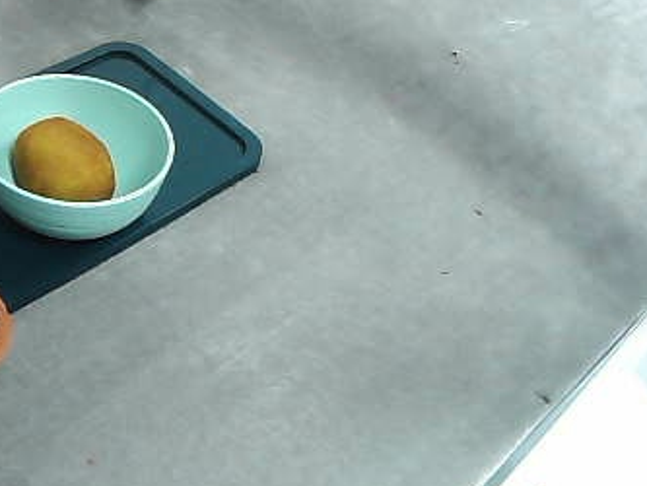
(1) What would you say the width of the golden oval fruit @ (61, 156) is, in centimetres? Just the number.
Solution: 6.0
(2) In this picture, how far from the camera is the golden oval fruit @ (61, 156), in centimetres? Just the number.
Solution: 52.9
